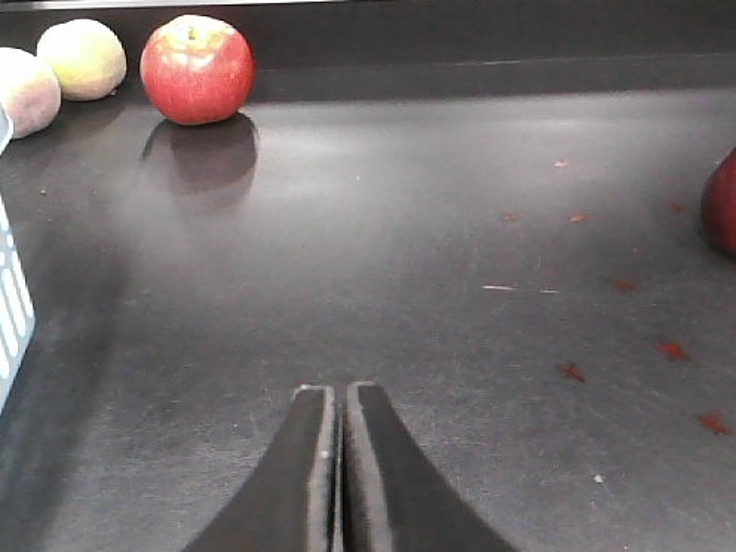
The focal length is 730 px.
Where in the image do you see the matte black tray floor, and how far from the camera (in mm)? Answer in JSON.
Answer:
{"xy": [454, 266], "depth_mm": 516}

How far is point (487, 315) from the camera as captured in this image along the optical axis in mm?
475

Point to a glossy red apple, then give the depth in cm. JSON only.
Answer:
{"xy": [198, 69], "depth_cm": 63.5}

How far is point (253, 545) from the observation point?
7.3 centimetres

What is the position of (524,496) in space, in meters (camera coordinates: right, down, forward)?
(0.076, 0.108, 0.369)

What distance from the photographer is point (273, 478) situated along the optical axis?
8.7cm

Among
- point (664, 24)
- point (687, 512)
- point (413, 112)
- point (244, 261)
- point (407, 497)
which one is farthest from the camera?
point (664, 24)

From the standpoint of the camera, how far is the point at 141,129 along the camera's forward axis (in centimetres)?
68.0

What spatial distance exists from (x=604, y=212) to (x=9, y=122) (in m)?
0.411

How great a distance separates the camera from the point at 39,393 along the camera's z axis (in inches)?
16.64

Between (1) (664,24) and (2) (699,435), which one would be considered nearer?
(2) (699,435)

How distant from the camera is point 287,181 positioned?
60.8cm

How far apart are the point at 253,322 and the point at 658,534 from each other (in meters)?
0.254

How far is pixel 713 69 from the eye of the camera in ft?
2.504

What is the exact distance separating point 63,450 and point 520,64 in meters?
0.601

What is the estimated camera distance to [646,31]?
77.4 centimetres

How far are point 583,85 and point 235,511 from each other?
73.4 centimetres

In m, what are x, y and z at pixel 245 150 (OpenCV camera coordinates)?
(-0.109, -0.112, 0.649)

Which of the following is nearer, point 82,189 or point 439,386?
point 439,386
